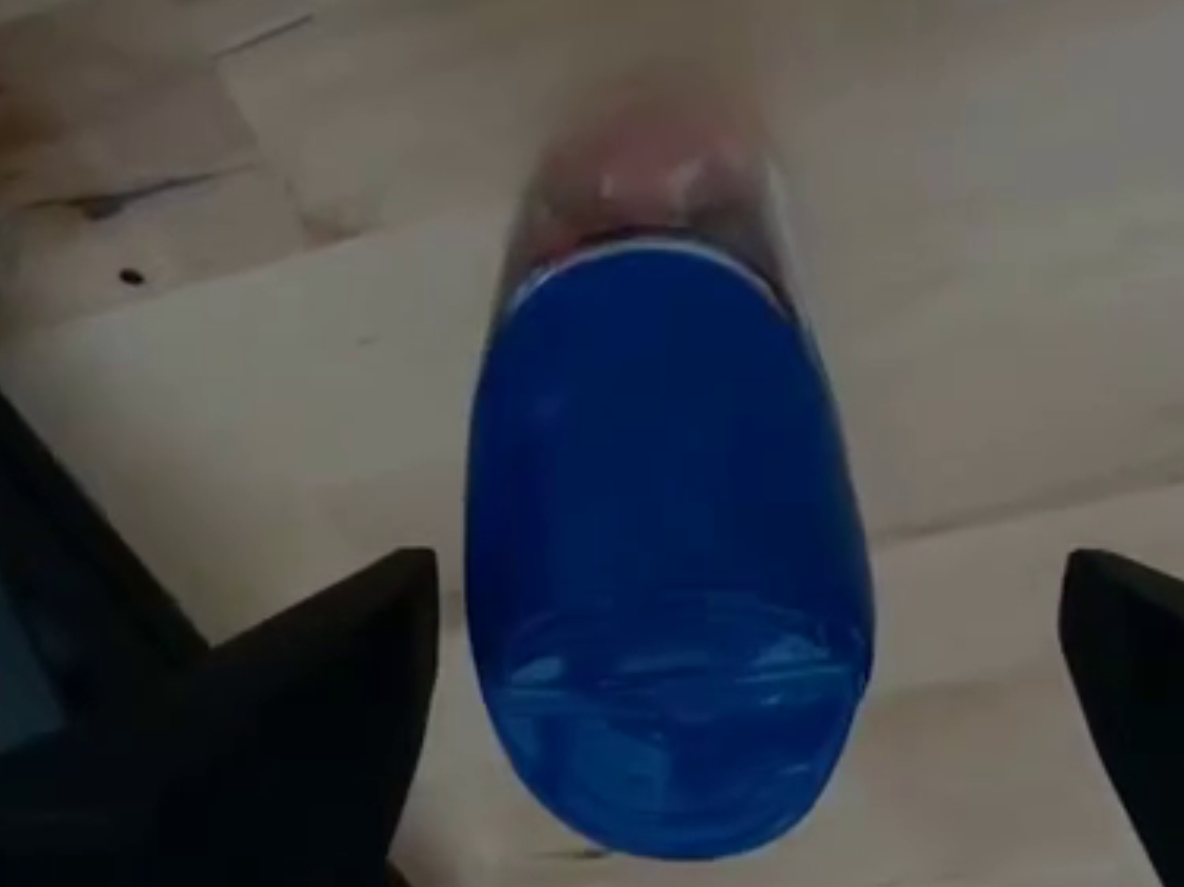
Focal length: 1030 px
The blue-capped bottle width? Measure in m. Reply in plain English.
The width across the blue-capped bottle works out to 0.036 m.
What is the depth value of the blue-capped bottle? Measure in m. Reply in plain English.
The camera is separated from the blue-capped bottle by 0.089 m.
